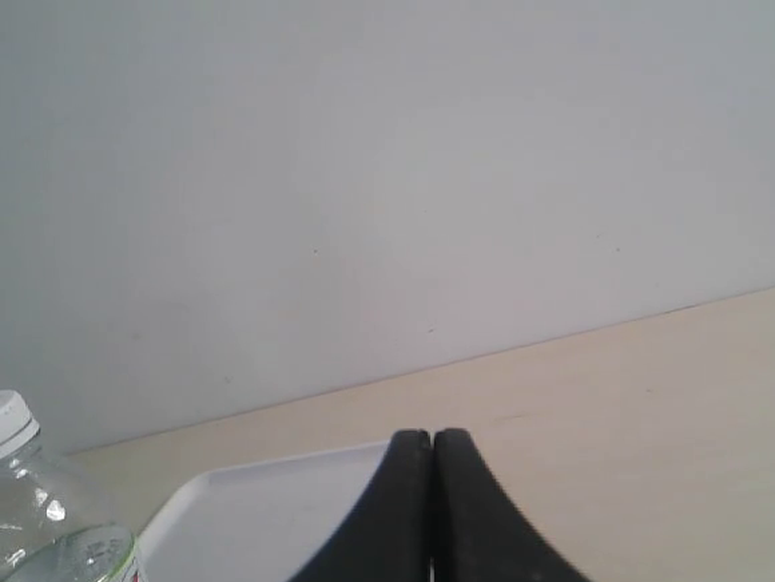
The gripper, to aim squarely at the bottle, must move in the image down.
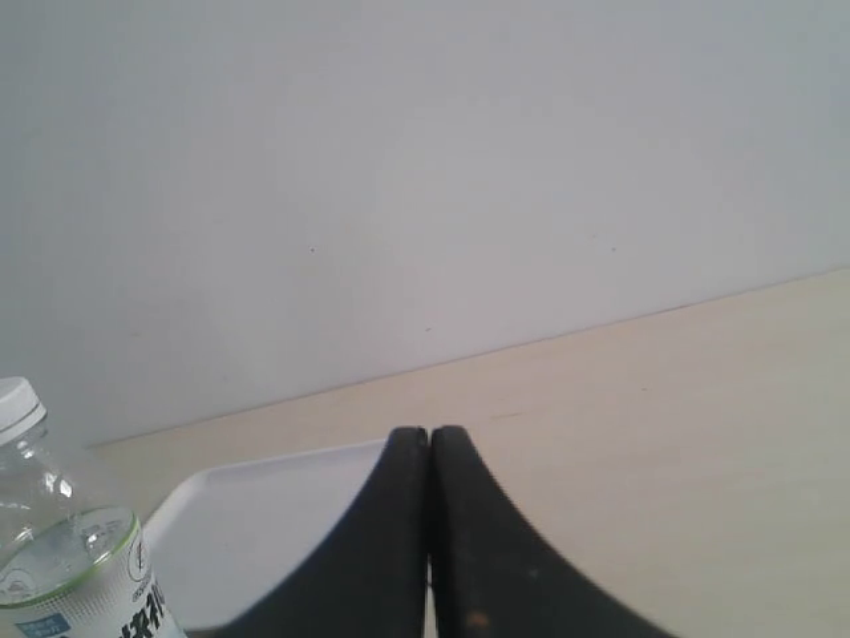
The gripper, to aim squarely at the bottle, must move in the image down.
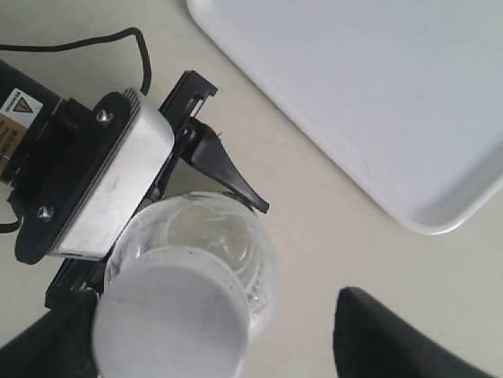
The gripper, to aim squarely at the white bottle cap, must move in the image up.
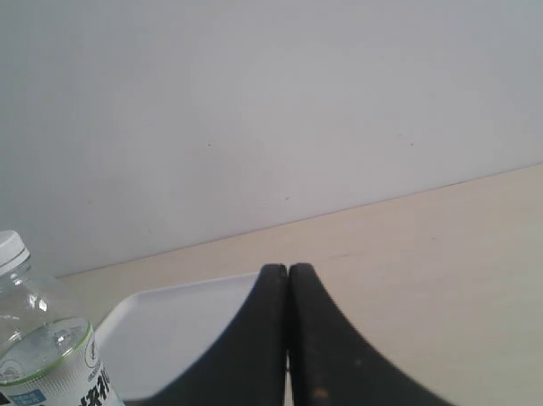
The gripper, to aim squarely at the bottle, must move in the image down.
